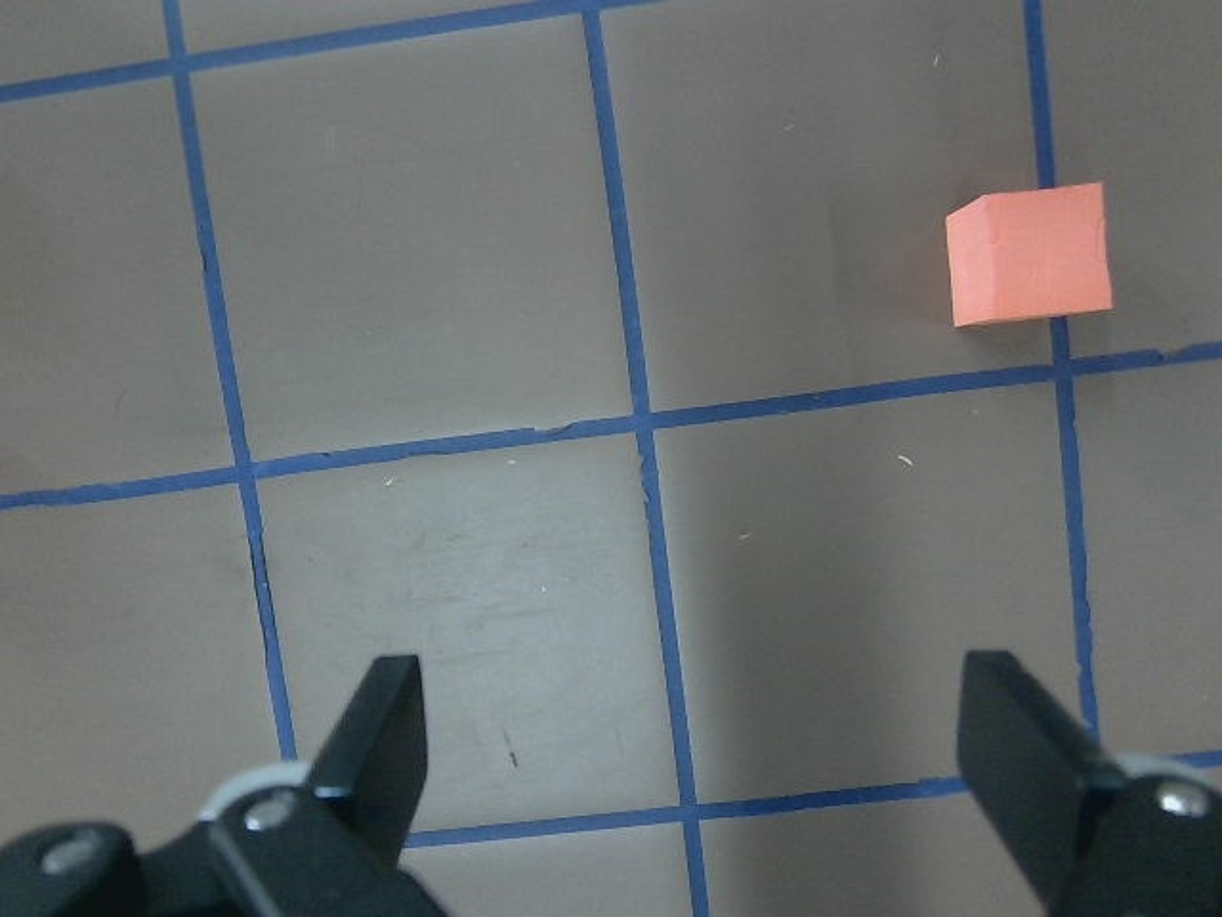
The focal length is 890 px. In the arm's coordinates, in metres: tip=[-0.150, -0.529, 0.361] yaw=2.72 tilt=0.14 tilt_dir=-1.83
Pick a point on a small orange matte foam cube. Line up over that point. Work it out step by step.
Small orange matte foam cube: pixel (1028, 249)
Where the gripper would land: (676, 480)
Error right in the picture ~ 0.176 m
Error up in the picture ~ 0.119 m
Picture right, in the arm's axes = (cos(yaw), sin(yaw)) = (cos(2.72), sin(2.72)) = (-0.912, 0.409)
Picture up, in the arm's axes = (-sin(yaw), cos(yaw)) = (-0.409, -0.912)
Move = error right * picture right + error up * picture up = 0.176 * (-0.912, 0.409) + 0.119 * (-0.409, -0.912) = (-0.209, -0.037) m
Goal = tip + move = (-0.150, -0.529) + (-0.209, -0.037) = (-0.359, -0.566) m
Length of the move = sqrt((-0.209)**2 + (-0.037)**2) = 0.212 m
Lined up to begin with (within 0.02 m)? 0.212 >= 0.02, so no
